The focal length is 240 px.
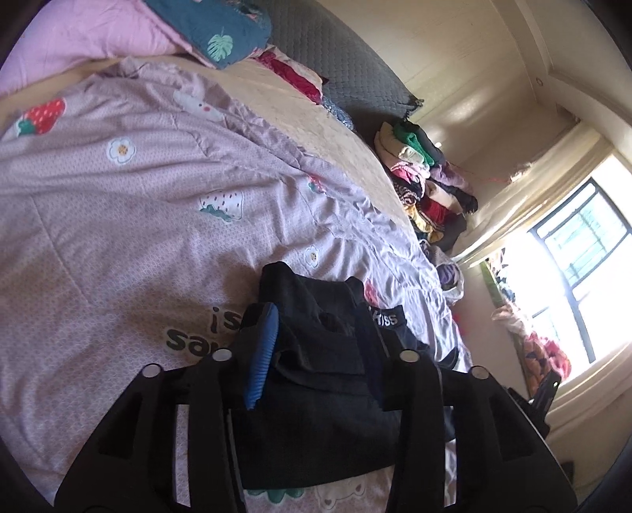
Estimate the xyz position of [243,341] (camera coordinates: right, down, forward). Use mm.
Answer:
(-27, 34, 84)

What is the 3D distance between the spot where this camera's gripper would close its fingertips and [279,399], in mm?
94

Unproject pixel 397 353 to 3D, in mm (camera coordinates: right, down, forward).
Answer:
(28, 35, 75)

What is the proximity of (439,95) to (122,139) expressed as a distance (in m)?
2.486

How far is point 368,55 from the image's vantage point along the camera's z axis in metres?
1.388

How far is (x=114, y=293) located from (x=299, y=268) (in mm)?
220

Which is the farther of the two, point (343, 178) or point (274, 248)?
point (343, 178)

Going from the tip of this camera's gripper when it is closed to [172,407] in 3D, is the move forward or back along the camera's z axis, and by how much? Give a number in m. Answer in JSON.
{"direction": "back", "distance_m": 0.074}

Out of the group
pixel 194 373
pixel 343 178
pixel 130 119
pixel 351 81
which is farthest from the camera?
pixel 351 81

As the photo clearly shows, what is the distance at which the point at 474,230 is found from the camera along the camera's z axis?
169.6 cm

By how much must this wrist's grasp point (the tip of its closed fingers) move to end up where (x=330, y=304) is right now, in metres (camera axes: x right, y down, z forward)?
(0.019, 0.032, 0.166)

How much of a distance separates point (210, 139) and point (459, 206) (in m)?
2.037

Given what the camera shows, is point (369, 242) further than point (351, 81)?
No

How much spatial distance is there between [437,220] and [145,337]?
78.61 inches

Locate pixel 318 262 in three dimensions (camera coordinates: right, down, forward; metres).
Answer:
(0.005, 0.016, 0.351)

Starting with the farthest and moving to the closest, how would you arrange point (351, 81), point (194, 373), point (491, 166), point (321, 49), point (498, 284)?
point (491, 166) → point (498, 284) → point (351, 81) → point (321, 49) → point (194, 373)

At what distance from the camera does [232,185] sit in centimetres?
29.7

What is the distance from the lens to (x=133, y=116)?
0.212 meters

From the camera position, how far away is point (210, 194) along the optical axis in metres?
0.257

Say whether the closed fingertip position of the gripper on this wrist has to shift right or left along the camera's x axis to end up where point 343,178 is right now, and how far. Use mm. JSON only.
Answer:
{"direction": "right", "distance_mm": 65}

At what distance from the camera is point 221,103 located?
1.243 feet

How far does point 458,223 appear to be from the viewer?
1.813 meters

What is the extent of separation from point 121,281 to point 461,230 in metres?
2.150

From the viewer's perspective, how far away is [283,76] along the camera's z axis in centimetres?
114.3

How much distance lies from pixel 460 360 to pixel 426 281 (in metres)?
0.289

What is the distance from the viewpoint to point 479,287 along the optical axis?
1.665 meters

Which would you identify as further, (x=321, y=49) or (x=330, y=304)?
(x=321, y=49)
